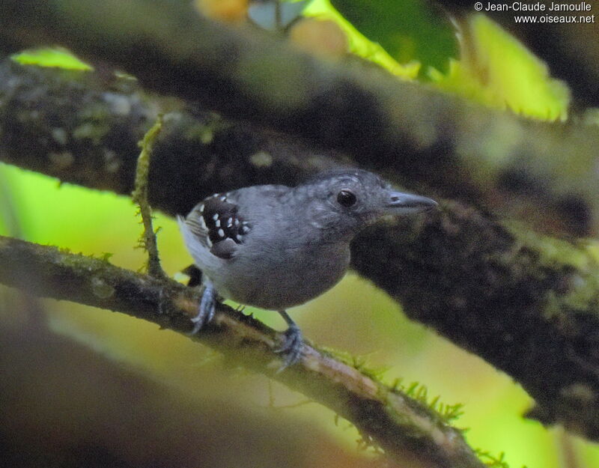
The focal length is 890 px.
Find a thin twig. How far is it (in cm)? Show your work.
Position in the image: (144, 202)
Edge pixels: (150, 275), (158, 117)
Size in the image = √((158 - 150)² + (275 - 117)²) = 158 px
Real size ≈ 5.1 cm
Distance from the camera = focal length × real size / size in the image = 890 × 5.1 / 158 = 28.7 cm
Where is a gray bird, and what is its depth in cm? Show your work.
Position in the image: (285, 241)
Edge pixels: (202, 277), (429, 198)
Size in the image = √((429 - 202)² + (277 - 198)²) = 240 px
Real size ≈ 8.7 cm
Distance from the camera = focal length × real size / size in the image = 890 × 8.7 / 240 = 32.3 cm
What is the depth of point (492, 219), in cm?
34.1
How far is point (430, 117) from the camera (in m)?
0.308
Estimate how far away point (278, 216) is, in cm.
32.8
